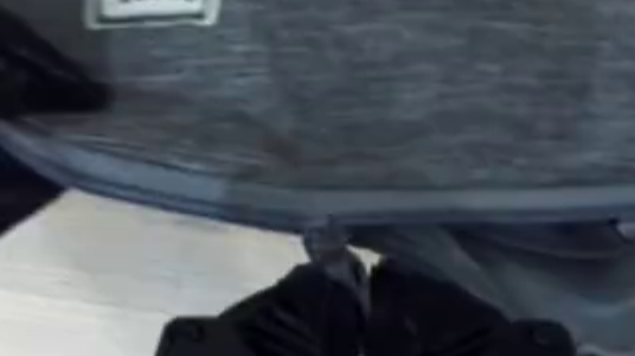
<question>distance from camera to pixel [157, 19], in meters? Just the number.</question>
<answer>0.218</answer>
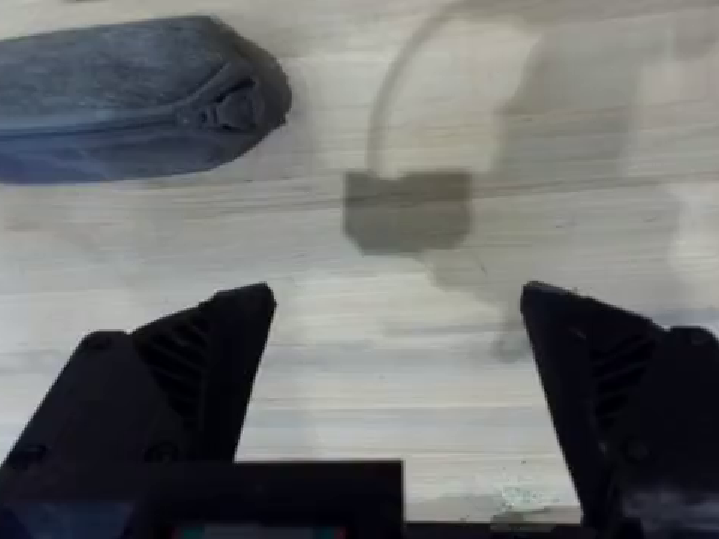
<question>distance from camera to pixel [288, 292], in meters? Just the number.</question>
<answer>0.369</answer>
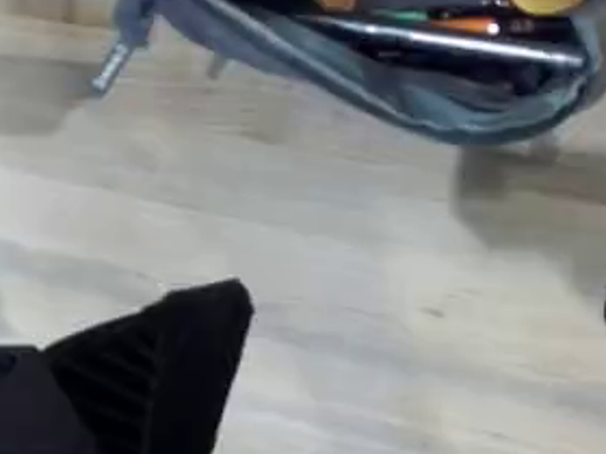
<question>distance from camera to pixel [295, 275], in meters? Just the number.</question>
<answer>0.448</answer>
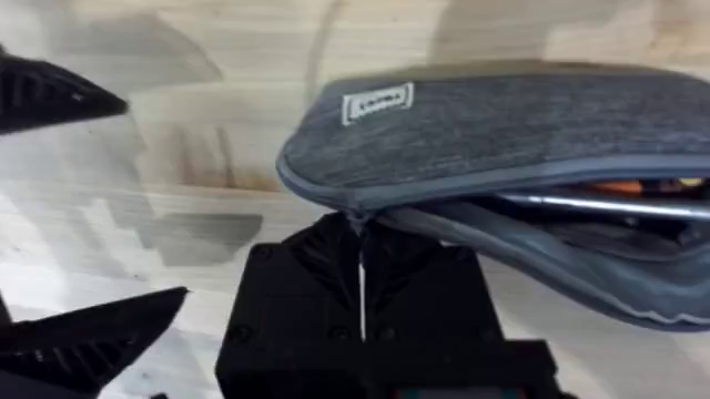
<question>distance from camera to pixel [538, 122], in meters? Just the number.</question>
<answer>0.160</answer>
